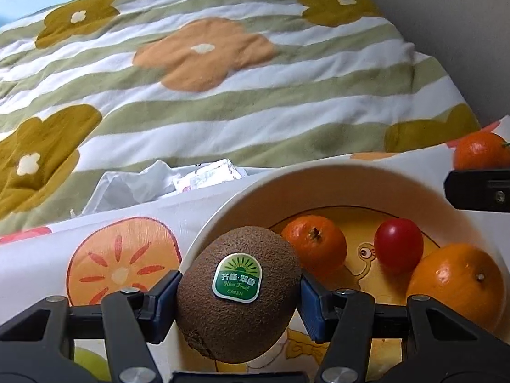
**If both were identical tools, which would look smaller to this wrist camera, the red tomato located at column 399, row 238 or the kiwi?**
The red tomato

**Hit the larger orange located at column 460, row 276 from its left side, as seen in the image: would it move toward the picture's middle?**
No

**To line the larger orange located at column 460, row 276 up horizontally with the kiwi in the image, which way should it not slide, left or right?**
Right

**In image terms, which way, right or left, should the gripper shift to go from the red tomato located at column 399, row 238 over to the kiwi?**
Left

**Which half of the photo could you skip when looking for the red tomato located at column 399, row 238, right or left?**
Left

